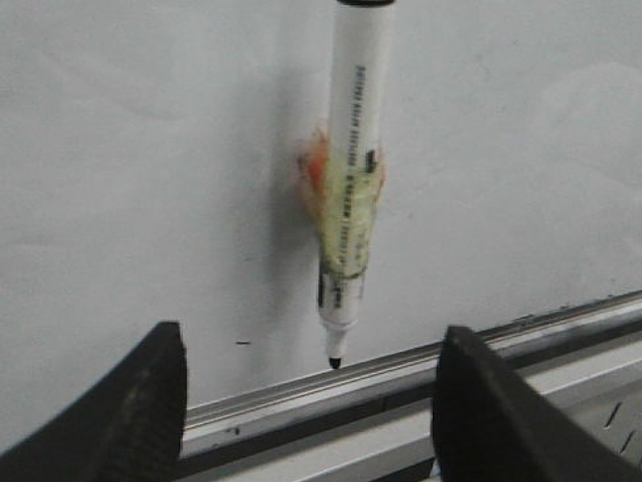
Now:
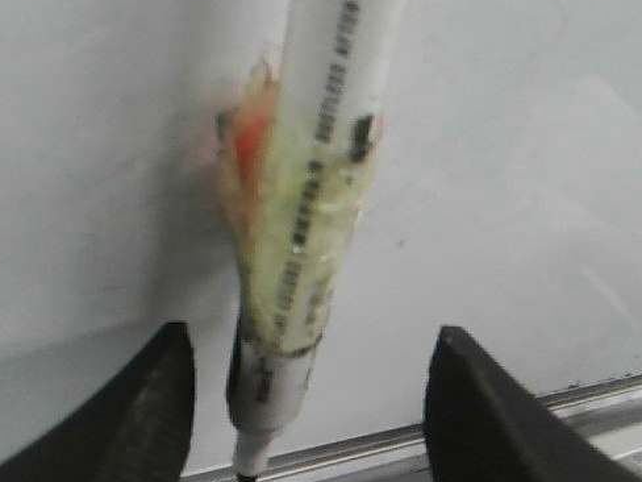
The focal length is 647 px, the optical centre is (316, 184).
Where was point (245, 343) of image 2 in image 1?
[325, 274]
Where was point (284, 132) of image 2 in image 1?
[333, 164]
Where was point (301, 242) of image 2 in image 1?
[348, 216]
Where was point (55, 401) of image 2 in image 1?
[225, 328]
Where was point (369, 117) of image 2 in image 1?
[372, 151]
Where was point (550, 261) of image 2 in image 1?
[518, 216]
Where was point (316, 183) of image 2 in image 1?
[351, 186]
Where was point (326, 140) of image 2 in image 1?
[353, 164]
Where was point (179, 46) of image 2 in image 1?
[274, 128]
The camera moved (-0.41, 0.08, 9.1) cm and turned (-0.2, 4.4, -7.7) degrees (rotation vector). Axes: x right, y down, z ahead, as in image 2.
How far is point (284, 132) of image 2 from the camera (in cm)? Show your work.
Same point in image 1: (333, 164)
Lens distortion: small
Without the rotation = (333, 164) rotated by (0.2, -4.4, 7.7) degrees = (286, 161)
Parallax in y = 161 − 132 = 29 px
Pixels from centre = 161 − 184 = -23 px
Depth = (focal length × move down − pixels from centre × move ahead) ÷ parallax = (647 × 0.08 − (-23) × 9.1) ÷ 29 = (51.76 − (-209.3)) ÷ 29 = 261.06 ÷ 29 = 9.0 cm
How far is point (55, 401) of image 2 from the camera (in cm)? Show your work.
Same point in image 1: (225, 328)
Lens distortion: small
Without the rotation = (225, 328) rotated by (0.2, -4.4, 7.7) degrees = (155, 311)
Parallax in x = 155 − 55 = 100 px
Pixels from centre = 155 − 316 = -161 px
Depth = (focal length × move right − pixels from centre × move ahead) ÷ parallax = (647 × (-0.41) − (-161) × 9.1) ÷ 100 = (-265.27 − (-1465.1)) ÷ 100 = 1199.83 ÷ 100 = 12.0 cm
